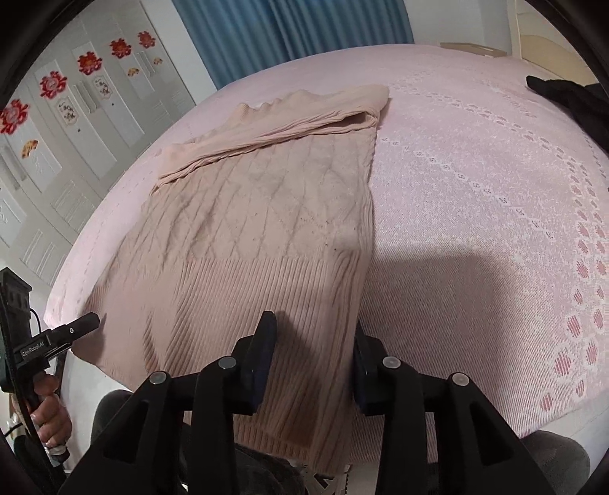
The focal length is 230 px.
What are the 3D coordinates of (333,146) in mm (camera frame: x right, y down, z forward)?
(25, -117, 223)

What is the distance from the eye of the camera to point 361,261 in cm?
13.0

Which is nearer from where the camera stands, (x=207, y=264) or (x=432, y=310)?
(x=432, y=310)

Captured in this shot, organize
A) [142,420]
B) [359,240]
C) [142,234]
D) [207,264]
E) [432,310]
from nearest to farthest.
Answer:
[142,420] < [432,310] < [359,240] < [207,264] < [142,234]

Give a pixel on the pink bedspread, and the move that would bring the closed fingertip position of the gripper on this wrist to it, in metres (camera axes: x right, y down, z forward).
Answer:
(475, 213), offset (0.119, -0.069, 0.007)

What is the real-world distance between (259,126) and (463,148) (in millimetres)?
264

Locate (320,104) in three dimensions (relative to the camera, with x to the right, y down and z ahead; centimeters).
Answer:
(1.6, -22.2, 28.3)

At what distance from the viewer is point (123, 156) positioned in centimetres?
122.6

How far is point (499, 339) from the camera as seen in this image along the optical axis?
0.290 feet

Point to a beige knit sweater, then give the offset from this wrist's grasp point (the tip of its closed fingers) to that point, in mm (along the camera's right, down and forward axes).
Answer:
[262, 229], offset (-35, -59, 41)

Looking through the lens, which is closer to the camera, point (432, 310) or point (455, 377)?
point (455, 377)

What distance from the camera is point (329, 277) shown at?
0.412ft

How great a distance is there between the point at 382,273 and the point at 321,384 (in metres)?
0.072

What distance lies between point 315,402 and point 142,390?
0.239 ft

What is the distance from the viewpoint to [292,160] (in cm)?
22.4

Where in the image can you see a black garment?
(567, 95)

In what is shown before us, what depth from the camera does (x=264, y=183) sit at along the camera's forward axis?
210 mm

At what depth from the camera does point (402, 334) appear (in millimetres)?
110

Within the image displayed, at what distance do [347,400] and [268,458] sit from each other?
0.055m

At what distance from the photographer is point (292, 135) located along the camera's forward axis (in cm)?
25.5
